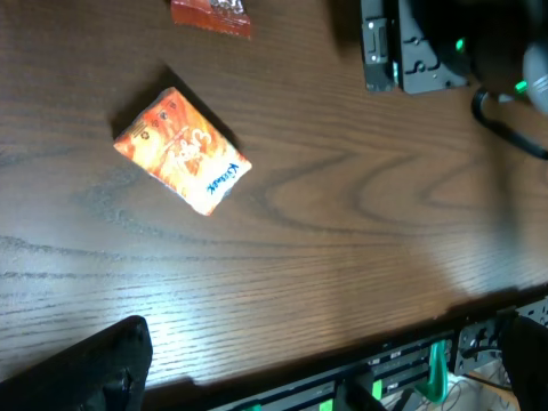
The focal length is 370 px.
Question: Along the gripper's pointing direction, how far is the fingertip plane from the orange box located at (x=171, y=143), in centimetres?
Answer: 15.6 centimetres

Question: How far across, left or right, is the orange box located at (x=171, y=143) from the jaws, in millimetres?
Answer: left: 96 millimetres

